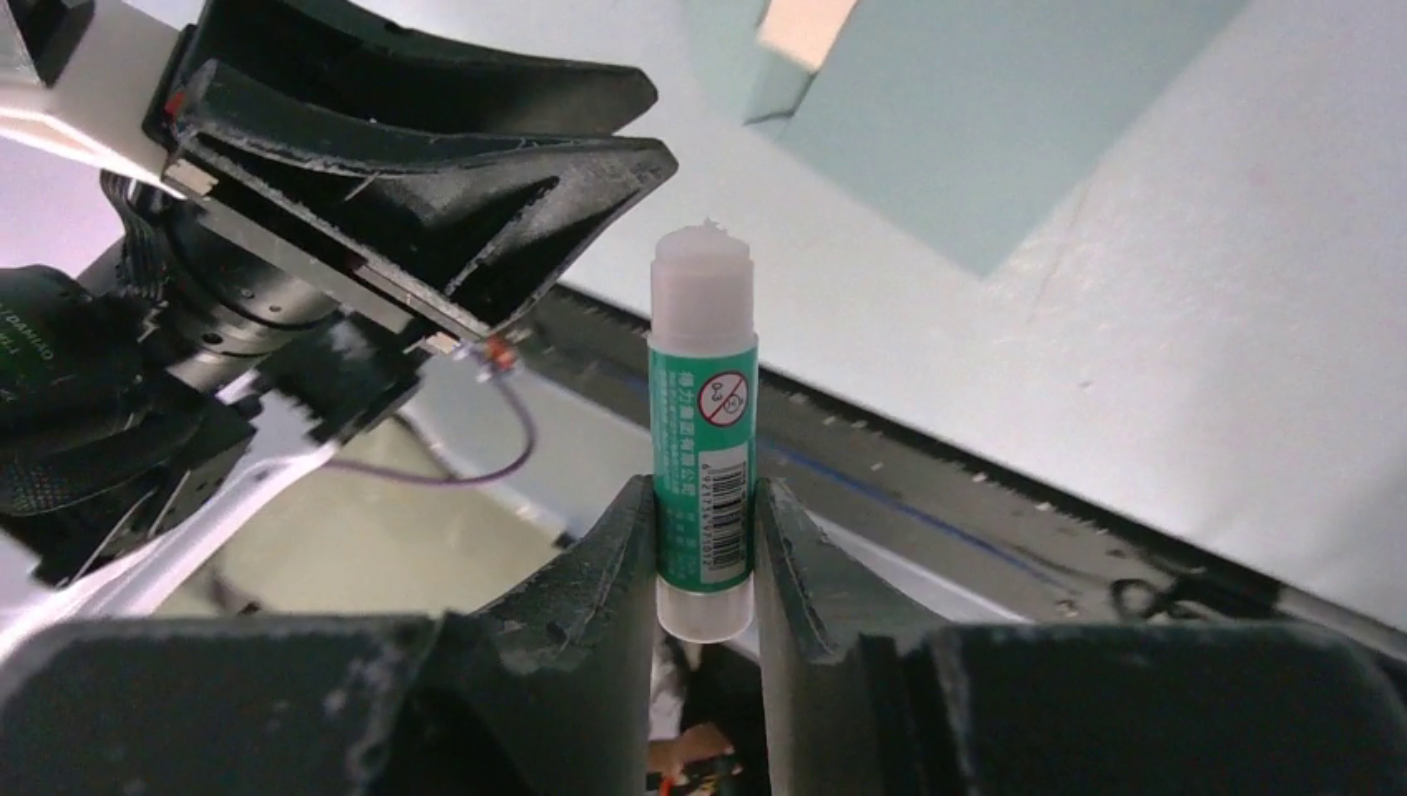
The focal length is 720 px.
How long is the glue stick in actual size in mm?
76
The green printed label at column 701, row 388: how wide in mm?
17
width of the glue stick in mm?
18
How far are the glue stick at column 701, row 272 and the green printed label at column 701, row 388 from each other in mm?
19
